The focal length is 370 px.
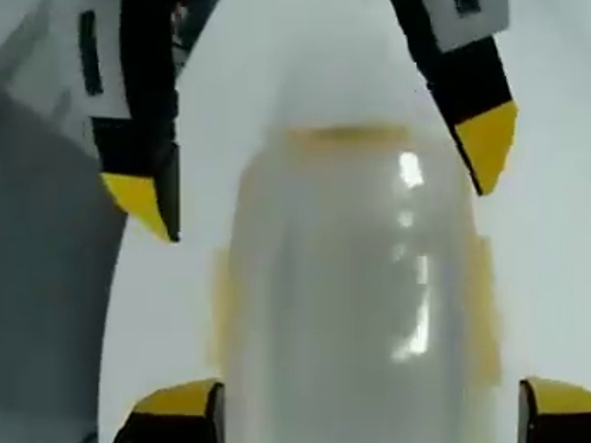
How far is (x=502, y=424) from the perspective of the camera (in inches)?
6.12

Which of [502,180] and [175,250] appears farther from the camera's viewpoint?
[175,250]

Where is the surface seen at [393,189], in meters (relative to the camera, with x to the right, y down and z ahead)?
(0.063, -0.021, 0.231)

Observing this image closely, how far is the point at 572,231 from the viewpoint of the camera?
183 mm

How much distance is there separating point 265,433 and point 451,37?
0.706 ft

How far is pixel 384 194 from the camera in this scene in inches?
9.11

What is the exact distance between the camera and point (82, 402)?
0.781 ft

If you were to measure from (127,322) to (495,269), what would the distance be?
25.7 cm

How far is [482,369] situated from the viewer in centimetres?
17.2

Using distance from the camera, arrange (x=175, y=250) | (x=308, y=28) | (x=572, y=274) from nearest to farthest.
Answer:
(x=572, y=274) → (x=175, y=250) → (x=308, y=28)

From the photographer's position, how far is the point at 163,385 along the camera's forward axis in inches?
8.76

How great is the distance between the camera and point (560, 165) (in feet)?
0.664

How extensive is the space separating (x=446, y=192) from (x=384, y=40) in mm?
162

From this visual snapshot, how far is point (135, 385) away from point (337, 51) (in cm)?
31.5

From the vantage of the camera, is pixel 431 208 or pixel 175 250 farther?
pixel 175 250

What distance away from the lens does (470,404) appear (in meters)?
0.166

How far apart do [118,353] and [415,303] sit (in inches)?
8.49

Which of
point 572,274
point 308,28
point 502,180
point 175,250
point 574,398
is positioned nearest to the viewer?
point 574,398

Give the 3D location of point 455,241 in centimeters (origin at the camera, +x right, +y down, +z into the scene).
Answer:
(9.6, 1.3, 20.6)

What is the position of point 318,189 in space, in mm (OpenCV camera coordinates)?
(16, -22, 247)

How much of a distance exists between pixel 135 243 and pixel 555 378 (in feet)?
1.004

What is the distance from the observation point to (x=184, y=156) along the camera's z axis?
0.296 m
